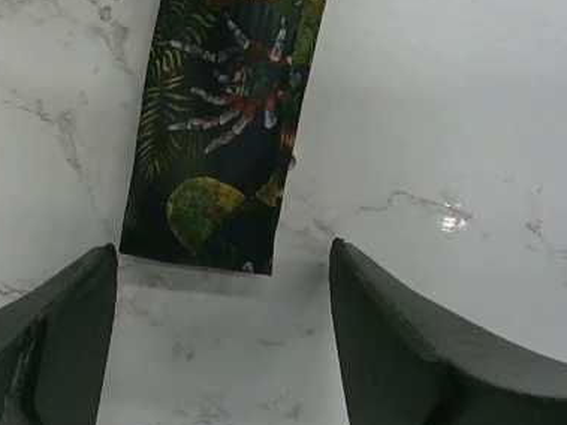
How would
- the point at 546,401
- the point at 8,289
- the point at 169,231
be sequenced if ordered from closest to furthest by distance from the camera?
the point at 546,401 → the point at 169,231 → the point at 8,289

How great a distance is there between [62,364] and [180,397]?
7.4cm

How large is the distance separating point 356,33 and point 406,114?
0.02 metres

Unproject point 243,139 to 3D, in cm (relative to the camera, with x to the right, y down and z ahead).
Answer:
(-0.9, -1.7, 13.4)

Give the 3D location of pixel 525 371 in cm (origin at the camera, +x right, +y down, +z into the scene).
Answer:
(3.0, 2.0, 7.7)

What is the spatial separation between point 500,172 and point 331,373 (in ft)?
0.23

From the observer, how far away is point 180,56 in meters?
0.13

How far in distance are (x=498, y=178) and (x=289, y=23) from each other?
0.07m

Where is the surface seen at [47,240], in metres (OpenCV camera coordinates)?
(-0.065, 0.008, 0.157)

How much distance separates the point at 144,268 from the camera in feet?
0.52

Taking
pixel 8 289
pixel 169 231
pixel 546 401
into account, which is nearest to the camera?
pixel 546 401

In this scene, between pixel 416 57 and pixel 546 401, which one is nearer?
pixel 546 401

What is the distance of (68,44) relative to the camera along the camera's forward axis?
0.485ft

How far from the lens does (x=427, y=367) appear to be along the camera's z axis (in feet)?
0.27

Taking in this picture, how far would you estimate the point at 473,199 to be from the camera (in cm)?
15.8

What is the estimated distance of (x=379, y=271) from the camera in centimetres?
12.5

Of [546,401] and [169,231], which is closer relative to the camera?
[546,401]

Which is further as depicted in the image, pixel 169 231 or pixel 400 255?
pixel 400 255

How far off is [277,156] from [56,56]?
66mm

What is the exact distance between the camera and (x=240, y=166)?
0.14m

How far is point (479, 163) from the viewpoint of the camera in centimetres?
15.6

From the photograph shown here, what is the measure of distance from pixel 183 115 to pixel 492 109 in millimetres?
79

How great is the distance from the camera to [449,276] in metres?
0.16
